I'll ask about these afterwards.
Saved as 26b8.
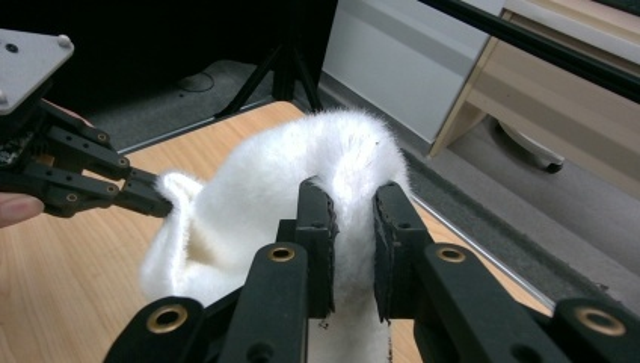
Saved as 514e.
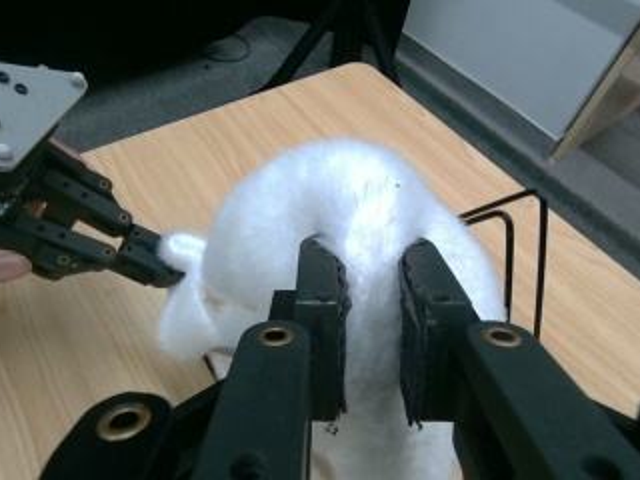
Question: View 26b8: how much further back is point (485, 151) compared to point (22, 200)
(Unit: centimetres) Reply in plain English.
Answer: Roughly 146 cm.

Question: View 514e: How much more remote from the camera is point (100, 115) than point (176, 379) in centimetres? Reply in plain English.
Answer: Point (100, 115) is 110 cm farther back.

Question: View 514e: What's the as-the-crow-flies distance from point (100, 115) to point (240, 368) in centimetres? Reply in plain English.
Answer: Roughly 158 cm.

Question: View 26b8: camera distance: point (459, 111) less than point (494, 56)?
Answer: Nope.

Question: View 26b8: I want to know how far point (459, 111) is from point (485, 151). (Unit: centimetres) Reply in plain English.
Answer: Best guess: 40 cm.

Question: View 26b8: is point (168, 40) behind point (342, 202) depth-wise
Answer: Yep.

